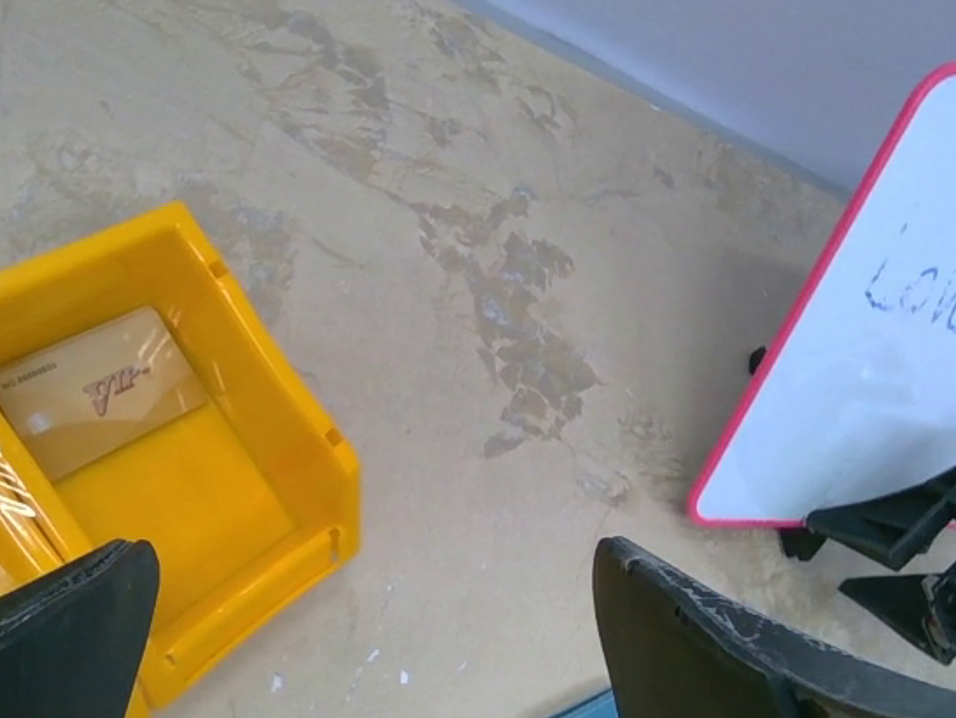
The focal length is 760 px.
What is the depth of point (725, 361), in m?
0.60
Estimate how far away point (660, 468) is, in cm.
53.4
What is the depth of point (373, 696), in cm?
39.3
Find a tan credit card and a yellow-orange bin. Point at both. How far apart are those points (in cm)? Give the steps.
Tan credit card: at (102, 386), depth ≈ 35.7 cm
Yellow-orange bin: at (231, 485), depth ≈ 38.1 cm
Gap in the image plane ≈ 7.5 cm
Depth gap = 38.1 - 35.7 = 2.4 cm
Total distance = √(gap in the image plane² + depth gap²) = √(7.5² + 2.4²) = 7.9 cm
